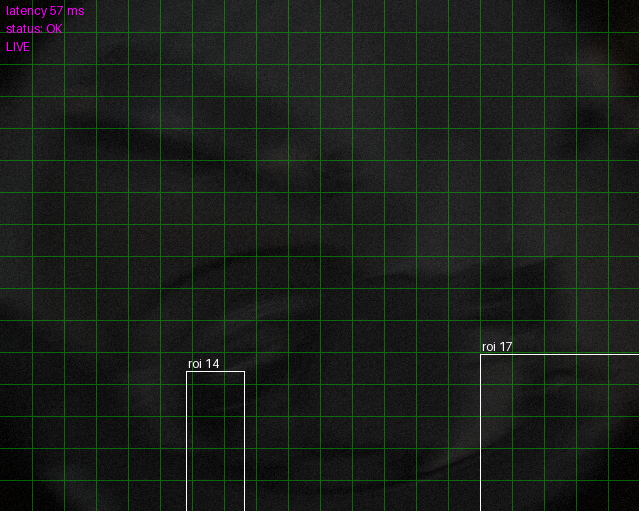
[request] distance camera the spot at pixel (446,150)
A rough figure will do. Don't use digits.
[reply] two hundred twenty centimetres
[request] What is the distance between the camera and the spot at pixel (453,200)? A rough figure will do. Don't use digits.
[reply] two hundred eleven centimetres
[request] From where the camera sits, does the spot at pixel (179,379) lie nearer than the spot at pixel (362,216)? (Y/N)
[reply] Y
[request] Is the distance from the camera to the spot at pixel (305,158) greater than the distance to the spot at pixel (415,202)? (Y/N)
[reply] N
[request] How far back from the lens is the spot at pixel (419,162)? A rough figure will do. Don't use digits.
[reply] one hundred eighty-nine centimetres
